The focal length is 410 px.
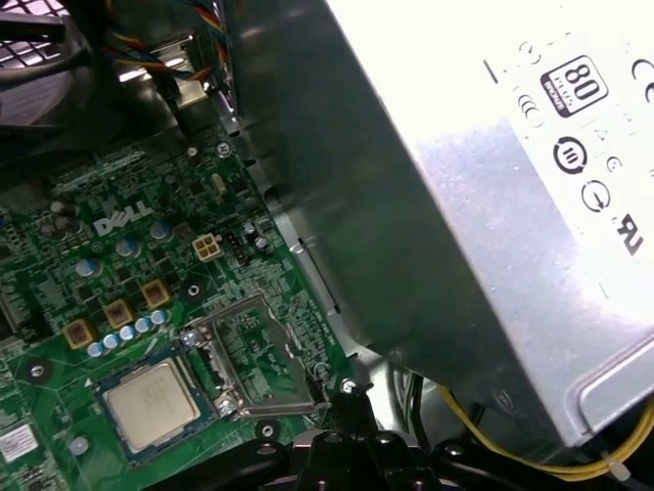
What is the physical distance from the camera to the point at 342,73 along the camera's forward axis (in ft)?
0.241

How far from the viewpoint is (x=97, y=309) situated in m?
0.185

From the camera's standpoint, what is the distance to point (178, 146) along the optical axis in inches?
7.71

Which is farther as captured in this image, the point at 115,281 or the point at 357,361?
the point at 357,361

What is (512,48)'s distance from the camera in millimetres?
70

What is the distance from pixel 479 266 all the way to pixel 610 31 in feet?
0.171

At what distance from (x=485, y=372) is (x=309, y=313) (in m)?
0.129

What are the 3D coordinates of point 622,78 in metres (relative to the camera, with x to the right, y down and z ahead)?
(0.054, -0.031, 0.073)

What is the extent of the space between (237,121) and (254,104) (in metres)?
0.063

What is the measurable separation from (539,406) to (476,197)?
3.6 cm

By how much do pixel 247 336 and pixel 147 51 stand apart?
0.424 ft

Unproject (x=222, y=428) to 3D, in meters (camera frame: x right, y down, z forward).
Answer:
(-0.049, 0.083, 0.188)

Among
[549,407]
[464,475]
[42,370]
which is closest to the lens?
[549,407]

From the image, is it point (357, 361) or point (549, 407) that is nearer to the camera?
point (549, 407)

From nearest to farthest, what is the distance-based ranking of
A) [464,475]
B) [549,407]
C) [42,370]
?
[549,407] → [464,475] → [42,370]

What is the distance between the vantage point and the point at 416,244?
8.0 cm

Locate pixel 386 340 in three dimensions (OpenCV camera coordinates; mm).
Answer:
(21, 32, 143)

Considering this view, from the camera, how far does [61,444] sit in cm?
17.7

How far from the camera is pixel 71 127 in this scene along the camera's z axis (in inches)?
5.31

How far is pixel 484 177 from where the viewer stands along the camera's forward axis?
0.219 feet

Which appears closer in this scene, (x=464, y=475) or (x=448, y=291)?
(x=448, y=291)

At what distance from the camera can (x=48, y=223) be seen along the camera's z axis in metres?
0.186

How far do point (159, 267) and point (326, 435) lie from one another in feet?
0.406
